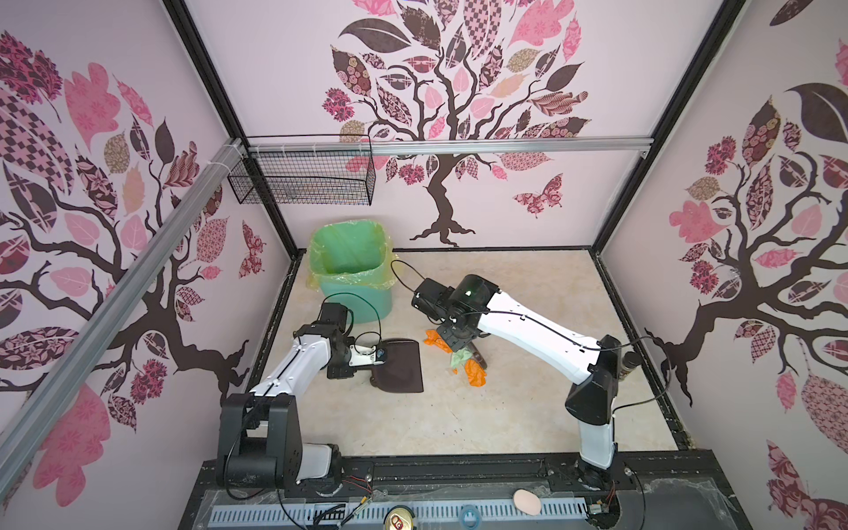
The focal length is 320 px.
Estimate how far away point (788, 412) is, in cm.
62.2
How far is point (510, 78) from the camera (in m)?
0.819
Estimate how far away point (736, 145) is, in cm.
71.0
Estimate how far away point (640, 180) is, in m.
1.016
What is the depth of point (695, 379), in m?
0.860
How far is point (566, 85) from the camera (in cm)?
83.4
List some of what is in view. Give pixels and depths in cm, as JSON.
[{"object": "black wire mesh basket", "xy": [315, 171], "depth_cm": 96.4}]
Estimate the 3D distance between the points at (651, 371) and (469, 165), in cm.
84.6
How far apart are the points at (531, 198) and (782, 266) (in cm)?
66.0
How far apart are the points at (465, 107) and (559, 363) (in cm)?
72.0
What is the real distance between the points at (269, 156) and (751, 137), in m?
1.177
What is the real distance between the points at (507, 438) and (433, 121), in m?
0.875
